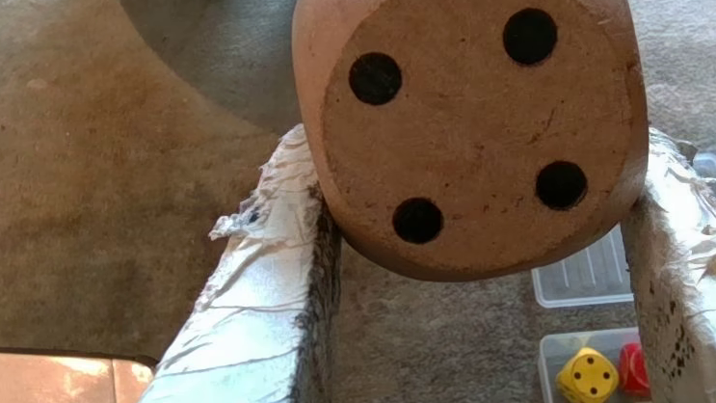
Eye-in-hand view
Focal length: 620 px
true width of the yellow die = 0.05 m.
